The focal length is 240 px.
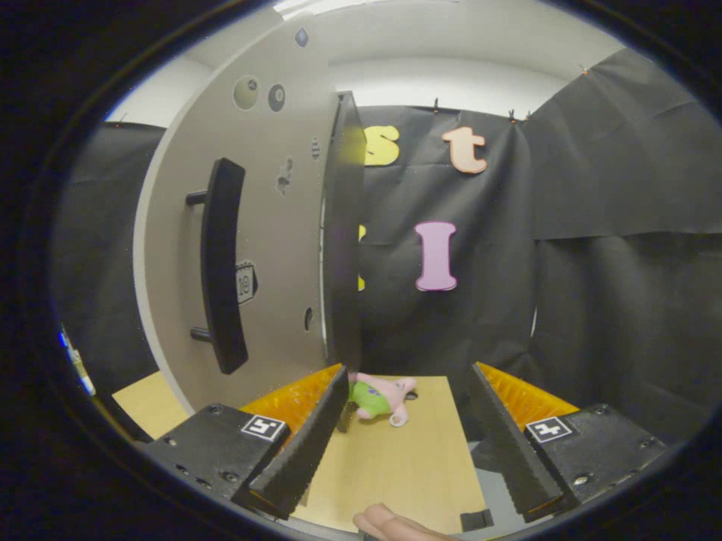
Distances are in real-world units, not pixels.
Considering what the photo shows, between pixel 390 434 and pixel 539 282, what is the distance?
0.81 metres

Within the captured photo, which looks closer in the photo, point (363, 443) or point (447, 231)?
point (363, 443)

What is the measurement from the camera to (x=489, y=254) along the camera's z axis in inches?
32.32

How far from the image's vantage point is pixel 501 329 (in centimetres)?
81.2

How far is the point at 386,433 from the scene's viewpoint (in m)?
0.50

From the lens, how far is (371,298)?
96.5 cm

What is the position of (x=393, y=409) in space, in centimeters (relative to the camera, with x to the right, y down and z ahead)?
(7.1, 45.1, 57.2)

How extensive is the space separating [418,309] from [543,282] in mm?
514

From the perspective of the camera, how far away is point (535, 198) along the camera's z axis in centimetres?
73.5

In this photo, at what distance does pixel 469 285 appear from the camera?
85.2cm

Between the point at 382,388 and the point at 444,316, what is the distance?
427 millimetres

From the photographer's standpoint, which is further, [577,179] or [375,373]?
[375,373]

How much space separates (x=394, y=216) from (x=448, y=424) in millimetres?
858

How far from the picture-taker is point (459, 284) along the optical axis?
0.86 m

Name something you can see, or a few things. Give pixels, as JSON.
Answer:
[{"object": "shoe cabinet door", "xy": [272, 248]}, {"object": "black cloth wall", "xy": [633, 263]}]

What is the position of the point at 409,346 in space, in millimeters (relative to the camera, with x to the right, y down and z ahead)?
(189, 359, 933)

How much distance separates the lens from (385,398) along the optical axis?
1.895 feet
